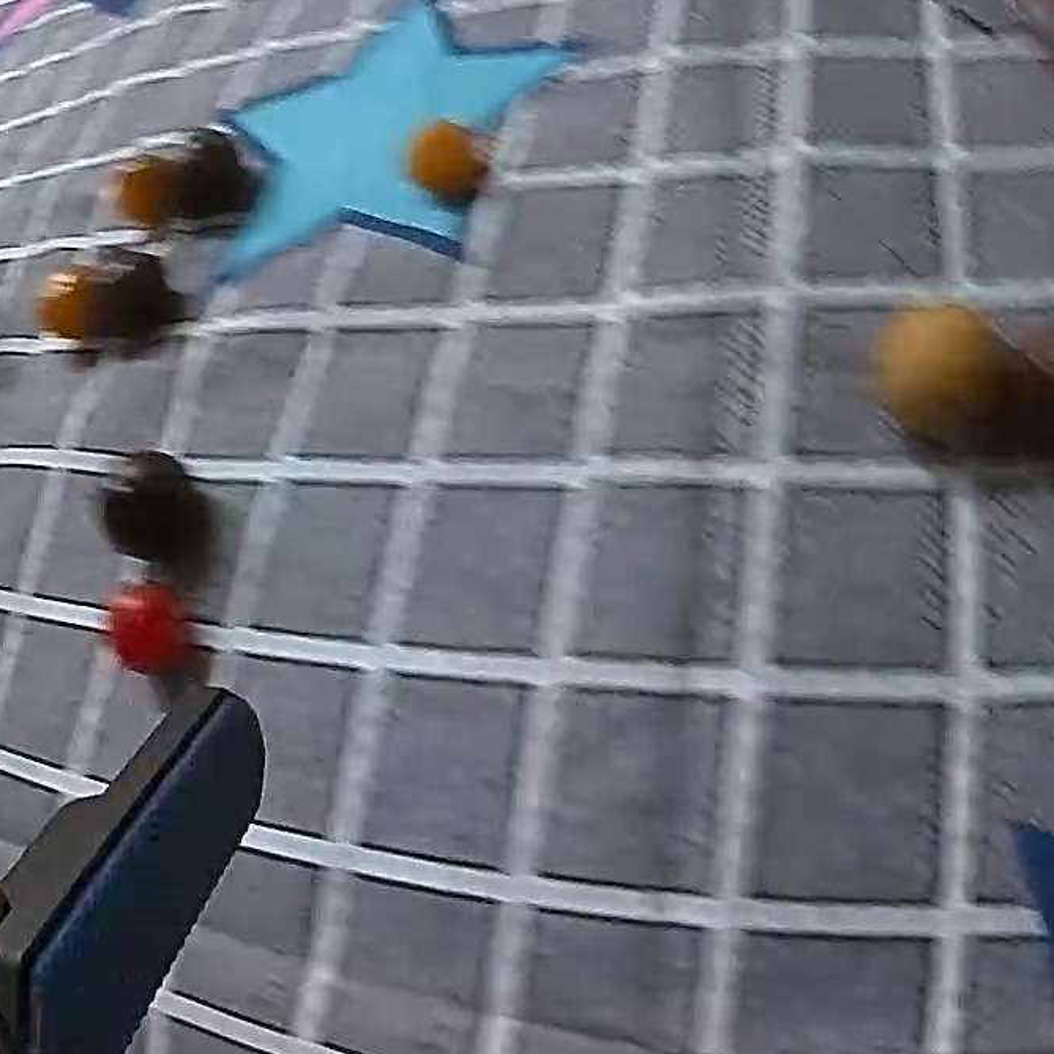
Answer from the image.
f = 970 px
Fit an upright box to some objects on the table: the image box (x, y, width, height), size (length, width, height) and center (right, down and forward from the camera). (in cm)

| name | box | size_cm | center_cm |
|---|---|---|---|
| dark brown round fruit | [98, 450, 113, 116] | [2.5, 1.7, 2.0] | [-9.1, -0.2, 22.5] |

